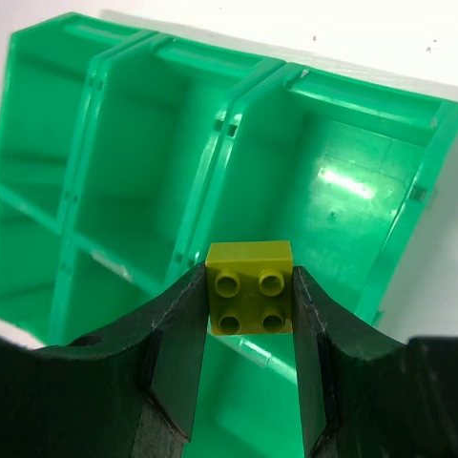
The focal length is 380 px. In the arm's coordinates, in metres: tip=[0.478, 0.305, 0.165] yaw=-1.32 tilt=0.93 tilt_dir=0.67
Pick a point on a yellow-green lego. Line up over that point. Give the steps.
Yellow-green lego: at (249, 272)
Spot straight below the gripper: (250, 273)
Gap right in the image ≈ 0.006 m
Gap up in the image ≈ 0.003 m
Image right, in the arm's axes = (cos(yaw), sin(yaw)) = (cos(-1.32), sin(-1.32)) = (0.248, -0.969)
Image up, in the arm's axes = (-sin(yaw), cos(yaw)) = (0.969, 0.248)
Move = gap right * image right + gap up * image up = 0.006 * (0.248, -0.969) + 0.003 * (0.969, 0.248) = (0.004, -0.005) m
New position = tip + move = (0.478, 0.305) + (0.004, -0.005) = (0.482, 0.300) m
Length of the move = sqrt(0.004^2 + (-0.005)^2) = 0.006 m
Lined up before the move (within 0.02 m)? 0.006 < 0.02, so yes
